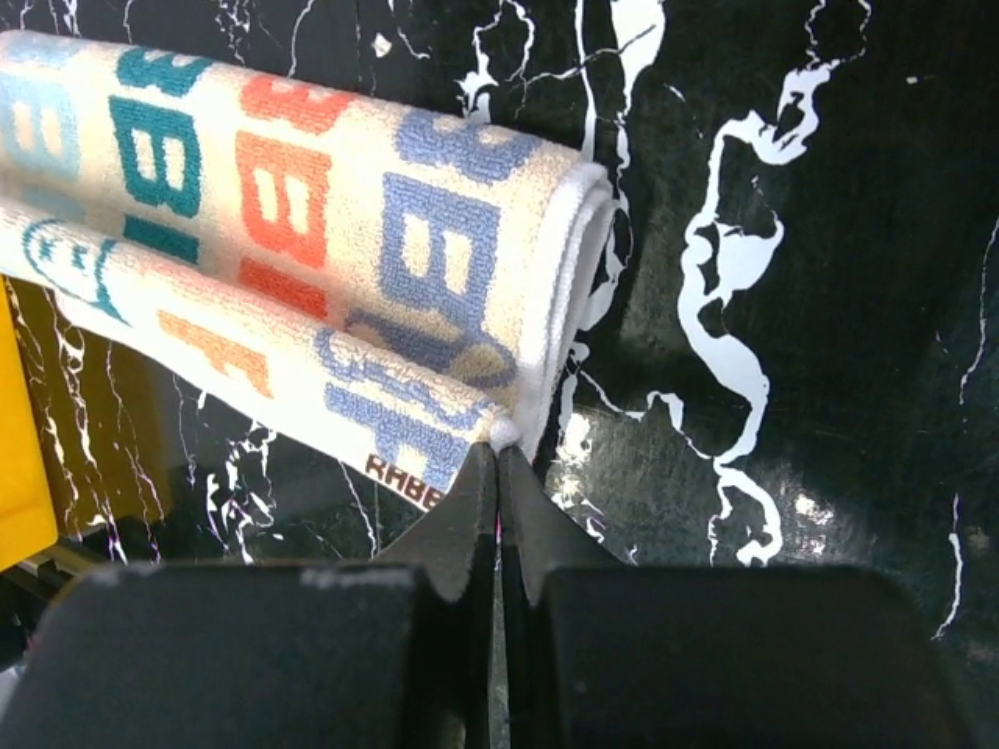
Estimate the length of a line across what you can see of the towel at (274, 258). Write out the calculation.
Physical size ≈ 9.9 cm
Edges: (239, 410), (315, 86)
Apparent size = sqrt((315 - 239)^2 + (410 - 86)^2) = 333 px
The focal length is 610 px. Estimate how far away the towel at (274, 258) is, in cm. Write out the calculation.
Distance from the camera = focal length * physical size / apparent size = 610 * 9.9 / 333 = 18.1 cm
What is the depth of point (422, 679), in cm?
4.2
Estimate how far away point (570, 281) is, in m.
0.15
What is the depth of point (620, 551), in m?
0.19
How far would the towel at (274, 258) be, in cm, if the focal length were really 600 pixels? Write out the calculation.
Distance from the camera = focal length * physical size / apparent size = 600 * 9.9 / 333 = 17.8 cm
